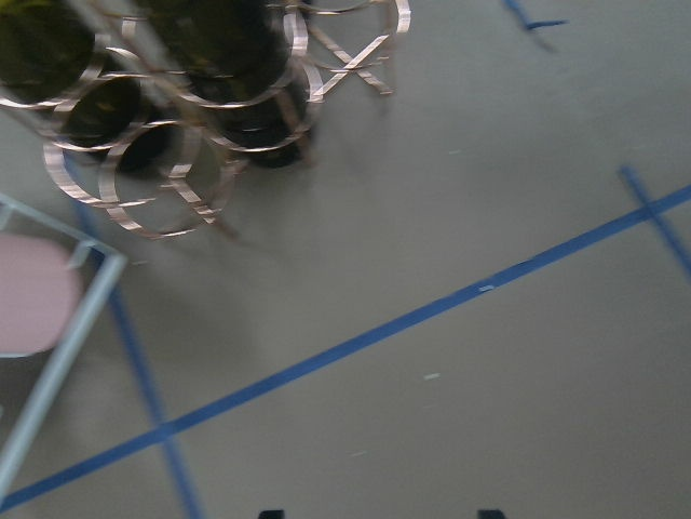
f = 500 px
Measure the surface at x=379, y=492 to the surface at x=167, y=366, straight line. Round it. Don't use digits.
eighteen centimetres
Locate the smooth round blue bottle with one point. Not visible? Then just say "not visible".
not visible
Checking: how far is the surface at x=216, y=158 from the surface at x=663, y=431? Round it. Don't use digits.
thirty-nine centimetres
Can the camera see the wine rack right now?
yes
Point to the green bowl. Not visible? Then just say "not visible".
not visible
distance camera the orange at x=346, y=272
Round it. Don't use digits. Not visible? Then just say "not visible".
not visible
